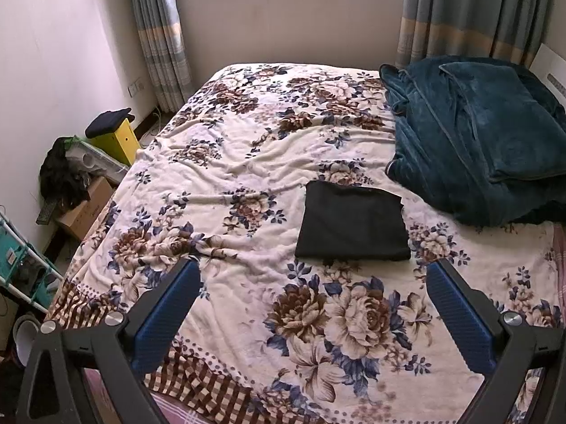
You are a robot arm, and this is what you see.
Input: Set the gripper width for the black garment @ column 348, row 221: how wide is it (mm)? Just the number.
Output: 289
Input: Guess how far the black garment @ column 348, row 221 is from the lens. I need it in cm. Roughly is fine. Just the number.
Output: 75
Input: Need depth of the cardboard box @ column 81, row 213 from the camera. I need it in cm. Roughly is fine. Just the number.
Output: 109
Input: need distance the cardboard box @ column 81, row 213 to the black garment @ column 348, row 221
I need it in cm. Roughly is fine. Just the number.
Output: 142
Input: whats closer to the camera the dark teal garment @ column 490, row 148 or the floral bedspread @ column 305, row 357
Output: floral bedspread
